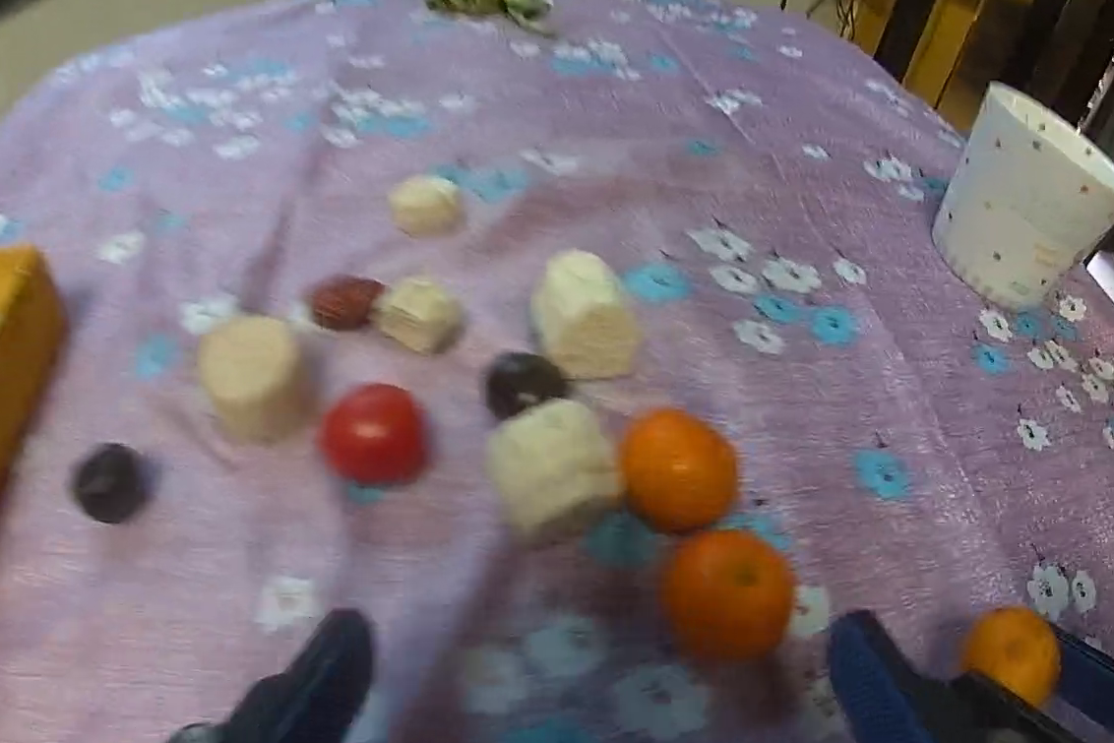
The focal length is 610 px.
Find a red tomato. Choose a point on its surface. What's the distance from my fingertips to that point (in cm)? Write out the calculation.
Where the fingertips would meet: at (596, 603), depth: about 13.1 cm
Red tomato: at (370, 436), depth: about 15.5 cm
Ahead = object depth - fingertip depth = 15.5 - 13.1 = 2.4 cm
Right of the fingertips: about -6.1 cm
Down from the fingertips: about -3.7 cm
Distance = sqrt(ahead^2 + right^2 + down^2) = sqrt(2.4^2 + (-6.1)^2 + (-3.7)^2) = 7.5 cm
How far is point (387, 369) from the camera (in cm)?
19.3
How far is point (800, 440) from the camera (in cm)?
20.2
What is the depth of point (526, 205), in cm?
25.0
